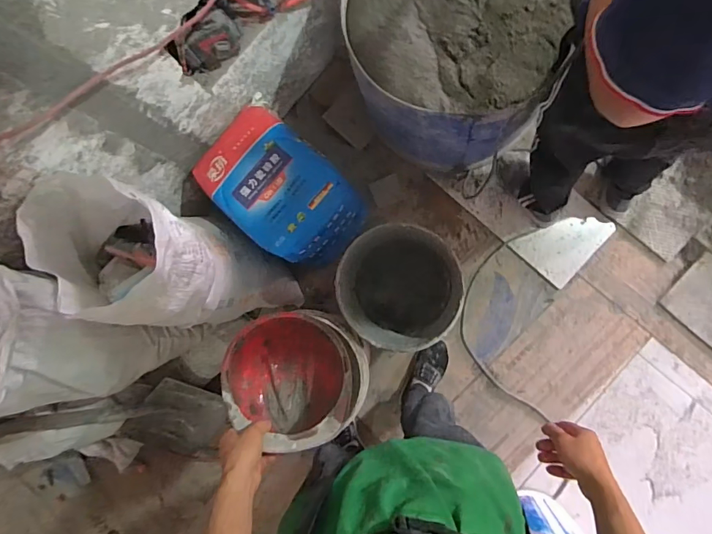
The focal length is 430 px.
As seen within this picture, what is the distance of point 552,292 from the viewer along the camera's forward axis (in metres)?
1.290

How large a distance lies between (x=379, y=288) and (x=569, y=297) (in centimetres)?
56.6

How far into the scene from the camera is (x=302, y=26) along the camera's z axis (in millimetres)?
1137

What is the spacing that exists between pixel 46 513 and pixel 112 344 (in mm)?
859

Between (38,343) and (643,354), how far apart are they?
145.0 cm

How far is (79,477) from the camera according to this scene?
4.605ft

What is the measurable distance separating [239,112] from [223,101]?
7.7 centimetres

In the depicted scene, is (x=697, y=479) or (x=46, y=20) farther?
(x=697, y=479)

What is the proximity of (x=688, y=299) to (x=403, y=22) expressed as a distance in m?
1.084

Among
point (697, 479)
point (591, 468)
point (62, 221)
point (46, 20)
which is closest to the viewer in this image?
point (591, 468)

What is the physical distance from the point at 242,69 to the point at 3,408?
86.3 centimetres

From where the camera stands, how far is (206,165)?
1170mm

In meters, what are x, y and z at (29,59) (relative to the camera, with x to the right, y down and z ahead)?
(-0.519, -0.331, 0.680)

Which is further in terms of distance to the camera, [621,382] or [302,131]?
[302,131]

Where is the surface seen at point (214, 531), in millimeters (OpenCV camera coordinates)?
(-154, 289, 498)

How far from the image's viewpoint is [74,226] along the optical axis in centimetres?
92.7

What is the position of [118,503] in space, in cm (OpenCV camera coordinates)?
(-72.8, 72.0, 139.6)

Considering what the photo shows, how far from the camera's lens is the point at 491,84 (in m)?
0.955

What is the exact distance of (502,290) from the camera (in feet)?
4.332

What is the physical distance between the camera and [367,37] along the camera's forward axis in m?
1.008

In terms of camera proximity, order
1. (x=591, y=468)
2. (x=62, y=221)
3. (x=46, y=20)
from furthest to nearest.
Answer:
(x=62, y=221) → (x=46, y=20) → (x=591, y=468)

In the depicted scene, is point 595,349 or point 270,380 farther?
point 595,349

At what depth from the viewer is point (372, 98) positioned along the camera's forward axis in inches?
44.33
